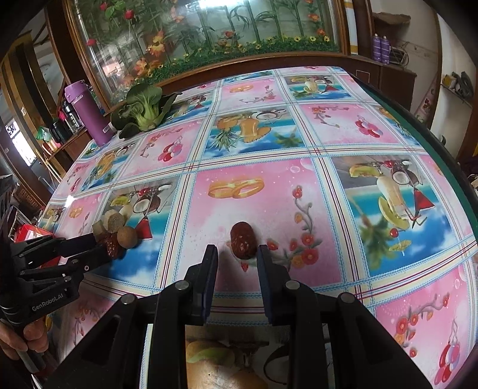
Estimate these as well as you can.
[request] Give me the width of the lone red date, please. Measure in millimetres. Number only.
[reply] 18
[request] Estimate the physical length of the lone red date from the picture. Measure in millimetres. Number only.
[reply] 28
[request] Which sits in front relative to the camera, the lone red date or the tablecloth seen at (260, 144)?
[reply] lone red date
